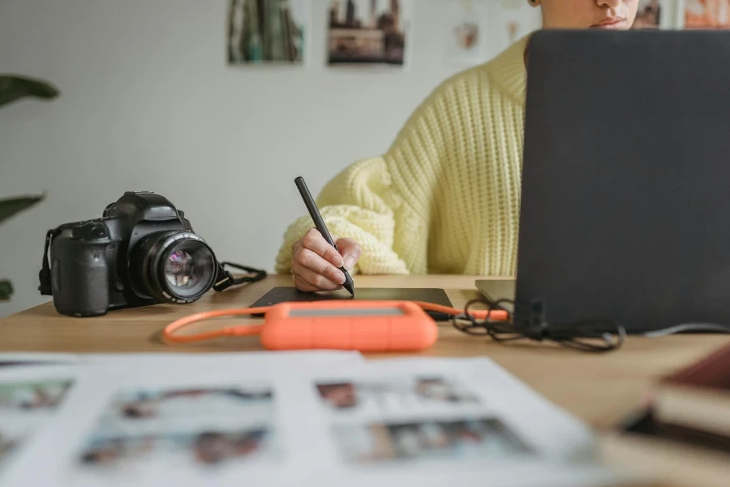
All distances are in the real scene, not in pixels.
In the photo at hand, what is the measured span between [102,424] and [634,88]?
0.43 metres

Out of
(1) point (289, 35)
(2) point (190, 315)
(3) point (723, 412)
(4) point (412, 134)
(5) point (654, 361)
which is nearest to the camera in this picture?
(3) point (723, 412)

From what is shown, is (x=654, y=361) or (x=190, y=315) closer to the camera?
(x=654, y=361)

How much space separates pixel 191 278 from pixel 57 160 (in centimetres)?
143

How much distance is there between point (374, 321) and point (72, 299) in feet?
1.01

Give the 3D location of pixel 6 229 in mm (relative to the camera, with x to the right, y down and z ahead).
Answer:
(-1164, -46, 1746)

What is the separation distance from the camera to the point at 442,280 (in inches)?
30.7

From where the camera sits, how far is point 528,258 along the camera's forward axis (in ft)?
1.43

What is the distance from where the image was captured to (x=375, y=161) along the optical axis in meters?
1.04

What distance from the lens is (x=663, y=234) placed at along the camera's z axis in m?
0.43

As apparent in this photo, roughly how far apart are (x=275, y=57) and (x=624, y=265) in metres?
1.46

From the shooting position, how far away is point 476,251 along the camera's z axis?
40.4 inches

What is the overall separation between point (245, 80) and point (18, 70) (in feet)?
2.36

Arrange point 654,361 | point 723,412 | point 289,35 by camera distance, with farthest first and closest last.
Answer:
point 289,35
point 654,361
point 723,412

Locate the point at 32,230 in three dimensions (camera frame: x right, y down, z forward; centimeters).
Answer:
(-109, -4, 176)

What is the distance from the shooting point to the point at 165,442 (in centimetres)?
25

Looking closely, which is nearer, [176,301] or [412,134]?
[176,301]

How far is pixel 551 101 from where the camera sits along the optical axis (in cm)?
42

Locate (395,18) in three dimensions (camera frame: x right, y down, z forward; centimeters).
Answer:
(9, -69, 166)

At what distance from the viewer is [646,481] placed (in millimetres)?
210

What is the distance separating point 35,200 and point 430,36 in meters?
1.24

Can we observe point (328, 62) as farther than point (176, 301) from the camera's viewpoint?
Yes

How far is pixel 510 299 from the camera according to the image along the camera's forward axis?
52cm
